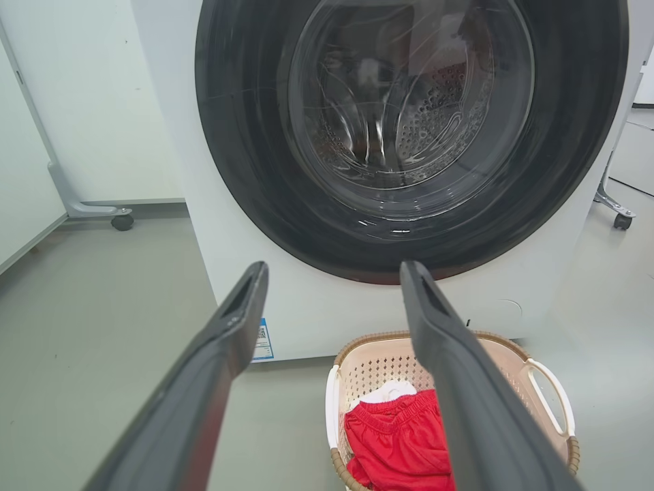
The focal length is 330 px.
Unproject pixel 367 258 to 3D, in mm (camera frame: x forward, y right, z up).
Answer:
(495, 60, -21)

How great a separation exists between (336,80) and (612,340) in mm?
789

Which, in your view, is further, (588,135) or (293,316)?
(293,316)

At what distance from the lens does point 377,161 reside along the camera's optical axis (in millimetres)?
502

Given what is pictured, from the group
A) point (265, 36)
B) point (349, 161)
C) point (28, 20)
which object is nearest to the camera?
point (265, 36)

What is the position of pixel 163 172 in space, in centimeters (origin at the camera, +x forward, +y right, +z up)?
(141.6, -68.5, 30.2)

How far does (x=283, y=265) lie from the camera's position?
0.545 m

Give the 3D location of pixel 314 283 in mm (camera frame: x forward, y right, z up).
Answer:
(564, -21, -65)

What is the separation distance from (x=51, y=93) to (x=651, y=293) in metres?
2.041

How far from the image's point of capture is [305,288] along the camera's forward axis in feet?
1.877

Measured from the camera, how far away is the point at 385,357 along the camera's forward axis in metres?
0.524

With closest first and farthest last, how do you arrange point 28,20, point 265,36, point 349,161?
point 265,36 < point 349,161 < point 28,20

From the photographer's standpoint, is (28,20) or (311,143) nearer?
(311,143)

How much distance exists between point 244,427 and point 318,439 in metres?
0.132

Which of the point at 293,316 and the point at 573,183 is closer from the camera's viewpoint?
the point at 573,183

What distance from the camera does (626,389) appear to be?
0.592 meters

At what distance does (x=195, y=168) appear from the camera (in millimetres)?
462

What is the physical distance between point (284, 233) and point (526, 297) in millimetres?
445

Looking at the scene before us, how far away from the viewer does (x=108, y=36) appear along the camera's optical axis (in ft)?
3.730

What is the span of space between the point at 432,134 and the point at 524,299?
34.4 centimetres

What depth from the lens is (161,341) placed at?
0.793m

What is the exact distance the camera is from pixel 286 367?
680 mm

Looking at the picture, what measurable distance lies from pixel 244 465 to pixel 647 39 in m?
0.786
